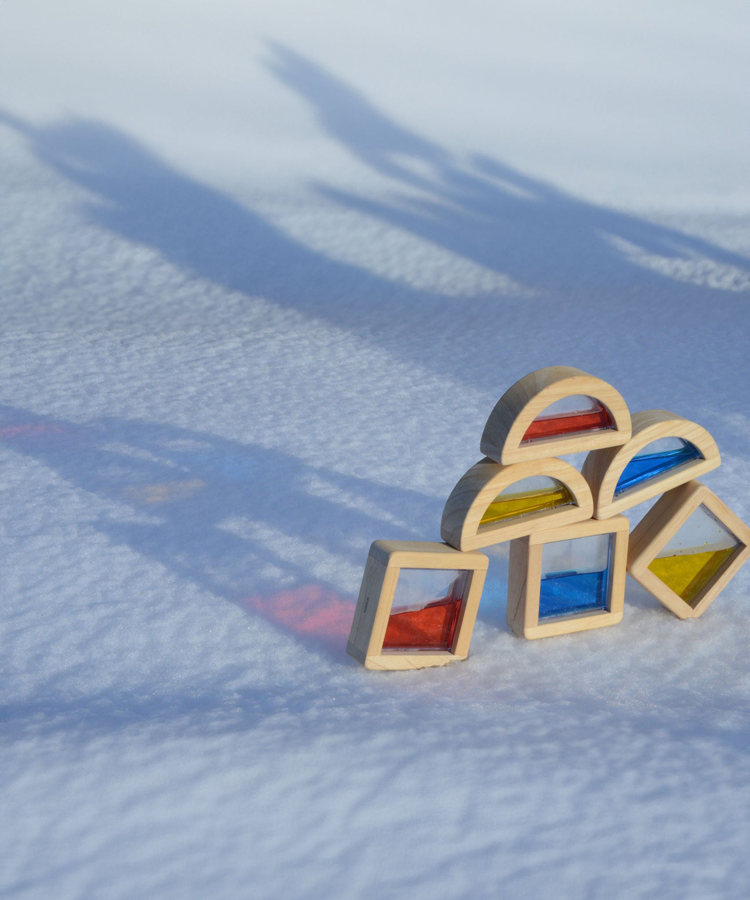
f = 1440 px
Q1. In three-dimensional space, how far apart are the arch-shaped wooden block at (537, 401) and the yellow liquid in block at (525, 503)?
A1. 8.3 cm

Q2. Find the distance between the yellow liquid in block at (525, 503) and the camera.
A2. 95.9 cm

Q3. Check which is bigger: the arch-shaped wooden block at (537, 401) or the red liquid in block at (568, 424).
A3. the arch-shaped wooden block

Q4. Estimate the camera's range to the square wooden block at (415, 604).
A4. 95.0 cm

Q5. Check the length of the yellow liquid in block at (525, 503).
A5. 6.0 cm

